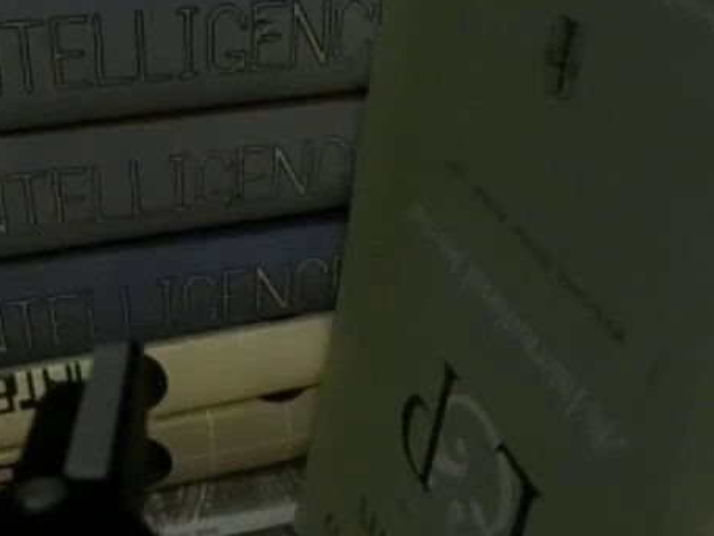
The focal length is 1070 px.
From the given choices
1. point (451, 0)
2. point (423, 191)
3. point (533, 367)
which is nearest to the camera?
point (533, 367)

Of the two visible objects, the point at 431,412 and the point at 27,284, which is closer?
the point at 431,412

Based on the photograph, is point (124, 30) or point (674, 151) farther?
point (124, 30)

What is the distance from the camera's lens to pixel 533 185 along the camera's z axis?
218 mm

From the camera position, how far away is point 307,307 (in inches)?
12.95

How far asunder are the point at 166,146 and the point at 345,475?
0.375 ft

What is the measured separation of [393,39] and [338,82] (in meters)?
0.021

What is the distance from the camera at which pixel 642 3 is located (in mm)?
182

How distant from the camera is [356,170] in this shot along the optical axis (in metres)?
0.305

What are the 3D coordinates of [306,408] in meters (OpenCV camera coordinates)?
(-0.017, 0.046, 0.350)

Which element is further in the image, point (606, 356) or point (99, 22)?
point (99, 22)

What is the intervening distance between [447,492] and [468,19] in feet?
0.366

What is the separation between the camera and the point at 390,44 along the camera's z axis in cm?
27.8

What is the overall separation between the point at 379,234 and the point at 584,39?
4.19 inches

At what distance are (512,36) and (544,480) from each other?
89 mm

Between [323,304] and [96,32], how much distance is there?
0.114 metres

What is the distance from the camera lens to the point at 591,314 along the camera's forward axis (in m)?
0.202

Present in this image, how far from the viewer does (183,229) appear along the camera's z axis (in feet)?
0.998

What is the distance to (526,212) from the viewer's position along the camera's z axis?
0.221 meters

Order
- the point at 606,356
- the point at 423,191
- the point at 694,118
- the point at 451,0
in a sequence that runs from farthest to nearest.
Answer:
1. the point at 423,191
2. the point at 451,0
3. the point at 606,356
4. the point at 694,118

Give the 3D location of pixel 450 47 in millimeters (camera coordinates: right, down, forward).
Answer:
(21, -50, 247)

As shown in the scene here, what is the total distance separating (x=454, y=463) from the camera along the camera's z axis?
0.259m

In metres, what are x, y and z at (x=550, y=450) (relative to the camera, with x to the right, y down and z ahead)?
(0.038, 0.036, 0.220)
